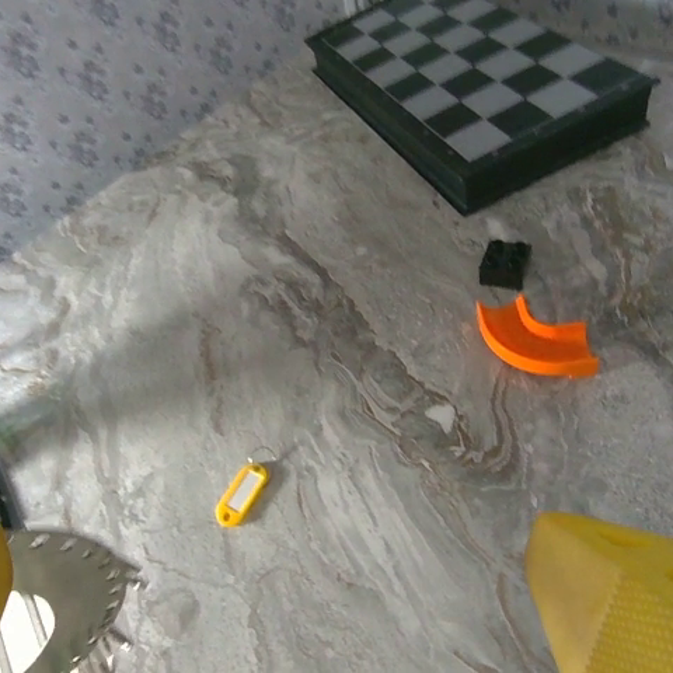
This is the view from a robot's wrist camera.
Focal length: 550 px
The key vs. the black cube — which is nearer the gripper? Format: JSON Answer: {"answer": "key"}
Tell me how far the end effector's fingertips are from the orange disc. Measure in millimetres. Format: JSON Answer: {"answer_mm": 333}
